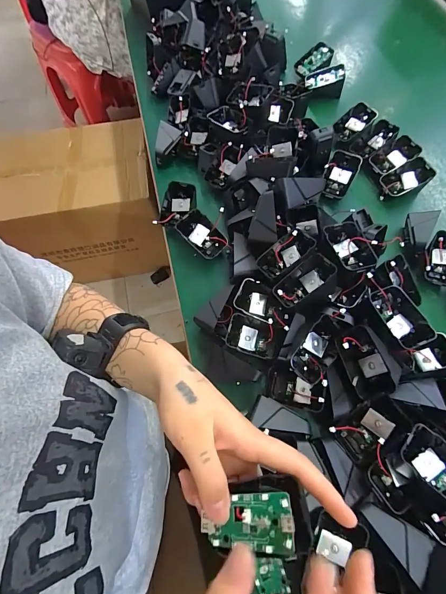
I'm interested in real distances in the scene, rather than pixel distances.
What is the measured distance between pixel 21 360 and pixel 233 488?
6.69 inches

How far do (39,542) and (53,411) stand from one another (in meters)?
0.08

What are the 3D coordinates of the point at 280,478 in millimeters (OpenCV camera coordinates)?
(39, 120, 200)

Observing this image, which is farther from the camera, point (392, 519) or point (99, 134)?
point (99, 134)

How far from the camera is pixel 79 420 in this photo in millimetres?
237

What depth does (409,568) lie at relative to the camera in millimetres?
230

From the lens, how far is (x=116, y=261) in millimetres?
1189

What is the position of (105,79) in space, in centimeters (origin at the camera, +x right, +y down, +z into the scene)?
(-59.0, -111.2, 164.9)

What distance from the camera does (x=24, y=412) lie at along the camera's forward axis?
0.20 m

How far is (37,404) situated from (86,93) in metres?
1.49

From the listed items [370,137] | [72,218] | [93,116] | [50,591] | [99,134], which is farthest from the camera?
[93,116]

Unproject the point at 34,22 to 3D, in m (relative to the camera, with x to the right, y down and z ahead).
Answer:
(-0.674, -0.989, 1.185)

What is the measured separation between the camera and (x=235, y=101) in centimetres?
50.4

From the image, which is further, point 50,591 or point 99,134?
point 99,134

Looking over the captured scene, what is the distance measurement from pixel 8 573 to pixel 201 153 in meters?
0.51

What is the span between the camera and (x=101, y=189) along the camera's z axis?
41.88 inches

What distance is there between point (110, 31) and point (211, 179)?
969 mm

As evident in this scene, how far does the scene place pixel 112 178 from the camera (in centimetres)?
106.2

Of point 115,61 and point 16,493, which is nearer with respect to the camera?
point 16,493

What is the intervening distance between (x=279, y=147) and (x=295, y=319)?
0.27 meters

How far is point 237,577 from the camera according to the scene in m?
0.16

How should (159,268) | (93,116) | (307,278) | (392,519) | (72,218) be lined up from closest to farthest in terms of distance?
1. (392,519)
2. (307,278)
3. (72,218)
4. (159,268)
5. (93,116)

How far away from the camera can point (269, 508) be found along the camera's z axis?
0.645 feet
